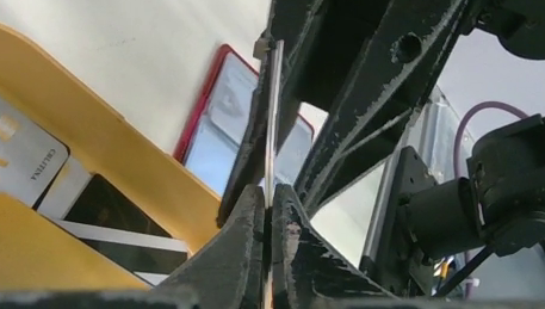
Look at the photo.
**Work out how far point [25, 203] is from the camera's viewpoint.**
approximately 21.1 cm

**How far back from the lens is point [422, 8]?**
approximately 15.6 cm

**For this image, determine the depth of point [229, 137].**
approximately 32.8 cm

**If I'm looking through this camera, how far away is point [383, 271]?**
approximately 40.8 cm

